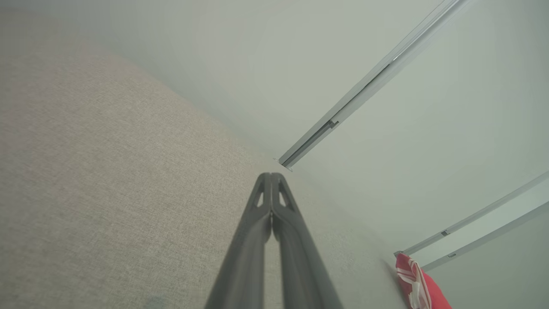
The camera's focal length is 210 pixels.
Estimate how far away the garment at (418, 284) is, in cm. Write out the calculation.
Real size ~ 7.0 cm
Edge pixels: (405, 293), (430, 277)
Apparent size = sqrt((430 - 405)**2 + (293 - 277)**2) = 30 px
Depth = focal length * real size / apparent size = 210 * 7.0 / 30 = 49.0 cm
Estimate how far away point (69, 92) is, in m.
0.226
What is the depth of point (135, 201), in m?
0.199
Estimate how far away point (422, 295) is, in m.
0.446
